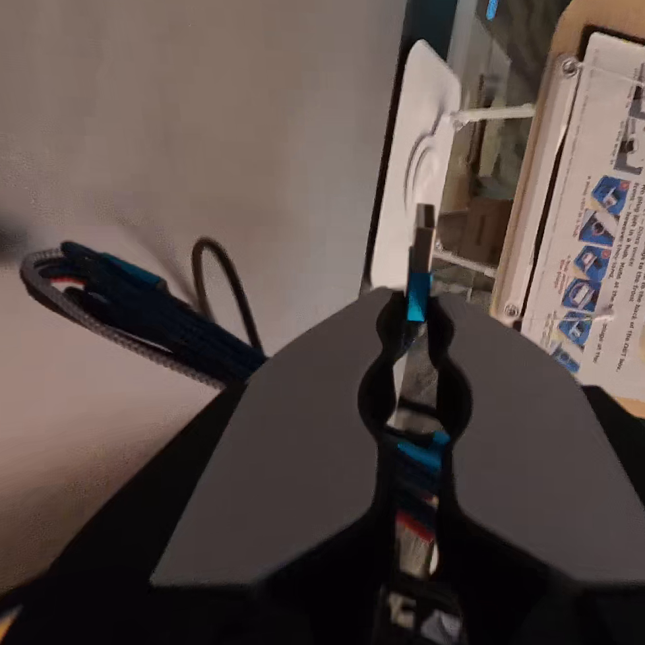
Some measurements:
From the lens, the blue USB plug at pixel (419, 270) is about 0.134 metres away.
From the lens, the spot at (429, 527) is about 0.149 metres away.
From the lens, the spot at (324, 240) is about 0.411 metres away.
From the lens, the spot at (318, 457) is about 0.083 metres away.
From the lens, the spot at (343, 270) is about 0.449 metres away.
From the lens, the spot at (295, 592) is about 0.067 metres away.
